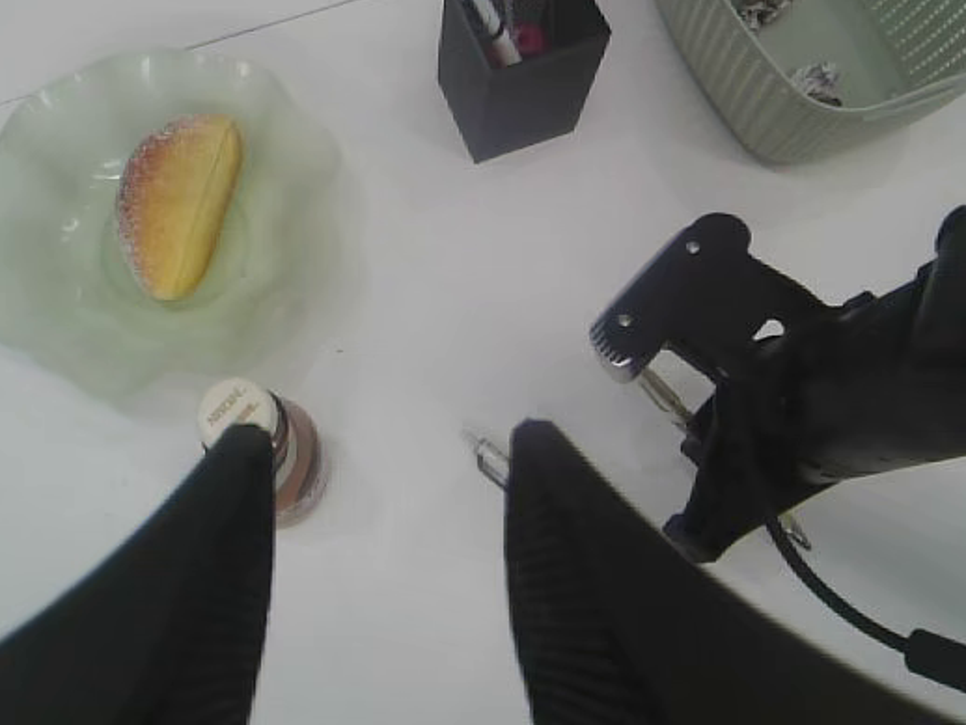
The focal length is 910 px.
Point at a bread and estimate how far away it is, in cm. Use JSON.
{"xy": [179, 176], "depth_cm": 52.7}
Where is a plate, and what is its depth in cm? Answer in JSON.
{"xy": [60, 295], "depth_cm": 54.3}
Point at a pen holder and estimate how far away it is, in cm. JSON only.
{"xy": [508, 109], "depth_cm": 54.0}
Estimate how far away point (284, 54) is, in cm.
63.2
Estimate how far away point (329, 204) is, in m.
0.545
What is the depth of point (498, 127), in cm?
55.7
